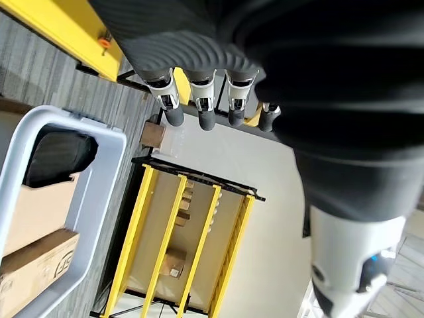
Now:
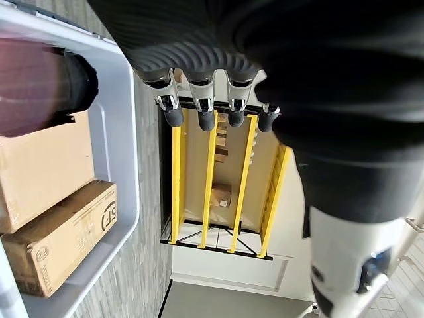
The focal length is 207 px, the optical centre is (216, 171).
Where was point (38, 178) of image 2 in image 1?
[28, 219]
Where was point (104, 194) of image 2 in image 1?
[68, 242]
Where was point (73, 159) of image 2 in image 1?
[56, 207]
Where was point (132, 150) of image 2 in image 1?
[105, 206]
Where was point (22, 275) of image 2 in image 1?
out of view
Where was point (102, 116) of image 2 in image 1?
[89, 177]
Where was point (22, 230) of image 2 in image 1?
out of view
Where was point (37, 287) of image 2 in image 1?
out of view
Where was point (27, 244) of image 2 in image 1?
out of view
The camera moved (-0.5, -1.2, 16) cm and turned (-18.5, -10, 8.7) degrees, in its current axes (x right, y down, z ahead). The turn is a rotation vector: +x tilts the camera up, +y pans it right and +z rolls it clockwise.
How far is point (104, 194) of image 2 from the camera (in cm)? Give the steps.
Same point in image 1: (68, 242)
Lens distortion: small
Corrected for the turn = (68, 242) rotated by (18.5, 10, -8.7) degrees = (130, 185)
Shift in x = 130 − 104 = 26 px
Pixels from centre = 130 − 216 = -86 px
Depth = (focal length × move right − pixels from centre × move ahead) ÷ shift = (207 × (-0.5) − (-86) × 16) ÷ 26 = (-103.5 − (-1376)) ÷ 26 = 1272.5 ÷ 26 = 48.9 cm
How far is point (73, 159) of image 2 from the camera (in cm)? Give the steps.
Same point in image 1: (56, 207)
Lens distortion: small
Corrected for the turn = (56, 207) rotated by (18.5, 10, -8.7) degrees = (111, 158)
Shift in x = 111 − 73 = 38 px
Pixels from centre = 111 − 216 = -105 px
Depth = (focal length × move right − pixels from centre × move ahead) ÷ shift = (207 × (-0.5) − (-105) × 16) ÷ 38 = (-103.5 − (-1680)) ÷ 38 = 1576.5 ÷ 38 = 41.5 cm
